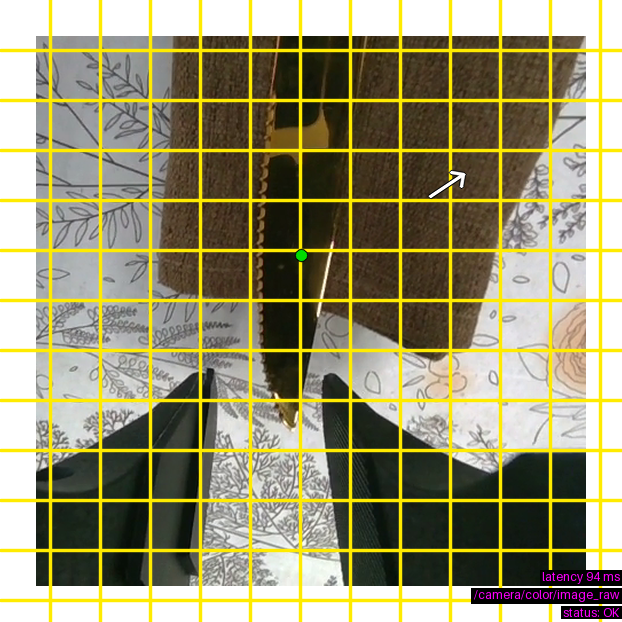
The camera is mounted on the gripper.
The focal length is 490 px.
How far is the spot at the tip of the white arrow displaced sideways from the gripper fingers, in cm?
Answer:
right: 4.1
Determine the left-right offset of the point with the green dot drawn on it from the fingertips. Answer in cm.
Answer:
right: 0.9
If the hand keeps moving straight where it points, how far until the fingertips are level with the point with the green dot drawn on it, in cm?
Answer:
0.5
